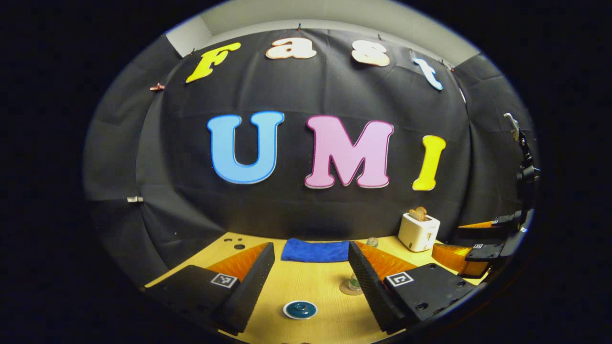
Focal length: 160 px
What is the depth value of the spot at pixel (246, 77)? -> 53.3 cm
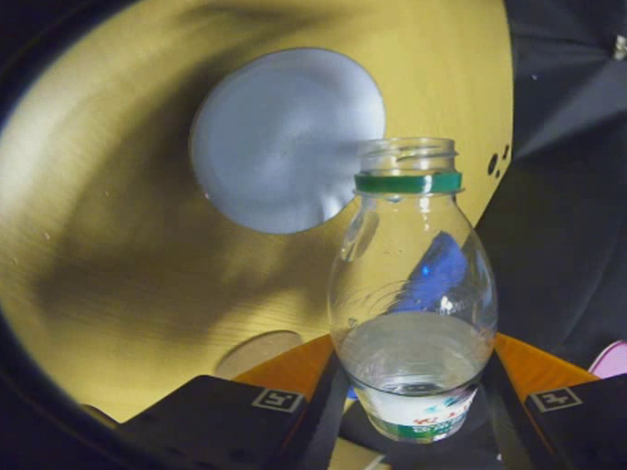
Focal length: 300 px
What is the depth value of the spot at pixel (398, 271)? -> 8.9 cm
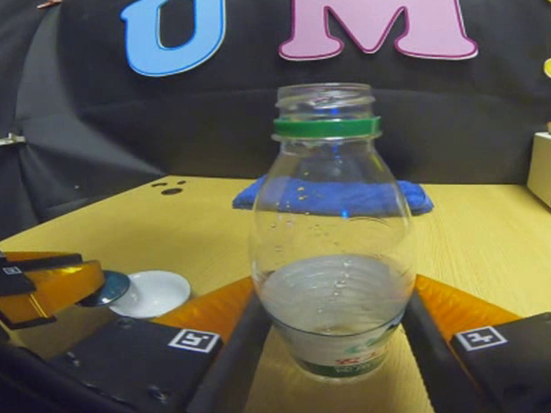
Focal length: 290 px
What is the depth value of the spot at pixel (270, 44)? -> 57.2 cm
